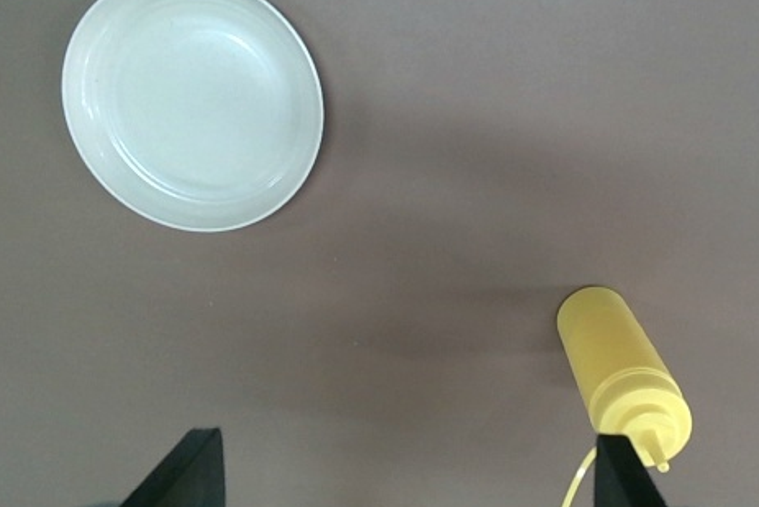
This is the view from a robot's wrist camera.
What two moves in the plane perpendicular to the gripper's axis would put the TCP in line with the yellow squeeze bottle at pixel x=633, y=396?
5.0 inches to the right; 3.2 inches down
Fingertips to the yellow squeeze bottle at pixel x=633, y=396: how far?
around 10.9 inches
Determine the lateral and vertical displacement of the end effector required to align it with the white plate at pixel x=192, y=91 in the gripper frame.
7.6 inches to the left; 4.7 inches up
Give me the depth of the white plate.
around 19.6 inches
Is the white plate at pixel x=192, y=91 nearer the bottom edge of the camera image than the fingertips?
no
